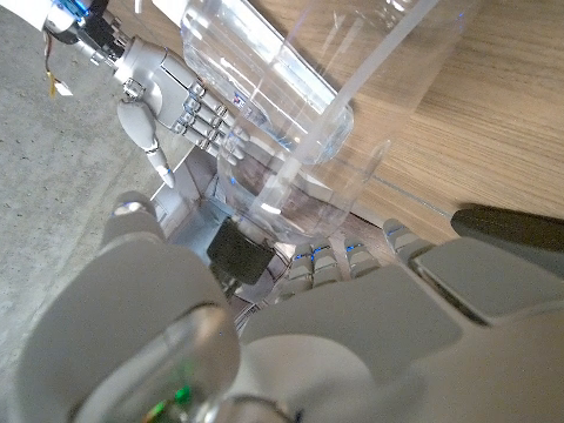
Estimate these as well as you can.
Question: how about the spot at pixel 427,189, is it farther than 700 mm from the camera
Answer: no

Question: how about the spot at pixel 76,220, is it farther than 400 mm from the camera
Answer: yes

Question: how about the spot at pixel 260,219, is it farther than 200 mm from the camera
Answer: no

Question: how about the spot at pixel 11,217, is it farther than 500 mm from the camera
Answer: yes

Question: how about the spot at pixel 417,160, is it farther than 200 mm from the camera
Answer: yes

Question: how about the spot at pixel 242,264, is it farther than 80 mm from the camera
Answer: yes

